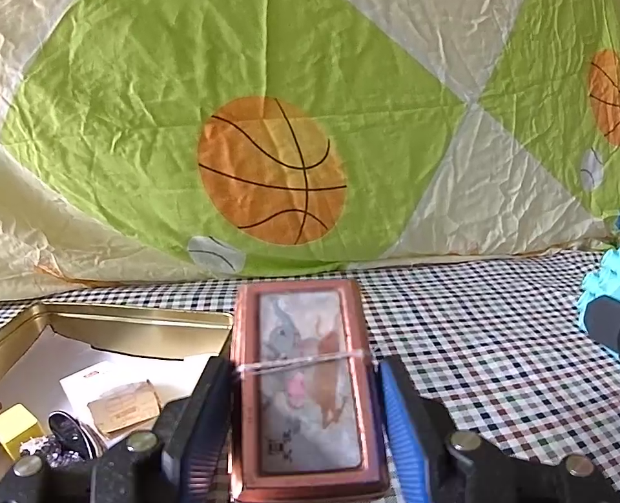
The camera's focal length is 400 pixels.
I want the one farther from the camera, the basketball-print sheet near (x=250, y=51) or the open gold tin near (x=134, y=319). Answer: The basketball-print sheet.
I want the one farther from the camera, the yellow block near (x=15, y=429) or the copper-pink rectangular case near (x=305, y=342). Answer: The yellow block.
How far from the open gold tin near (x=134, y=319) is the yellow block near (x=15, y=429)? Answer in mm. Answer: 134 mm.
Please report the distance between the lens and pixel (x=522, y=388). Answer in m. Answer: 0.256 m.
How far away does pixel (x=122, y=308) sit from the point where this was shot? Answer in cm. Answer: 28.6 cm.
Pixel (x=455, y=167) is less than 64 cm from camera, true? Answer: Yes.
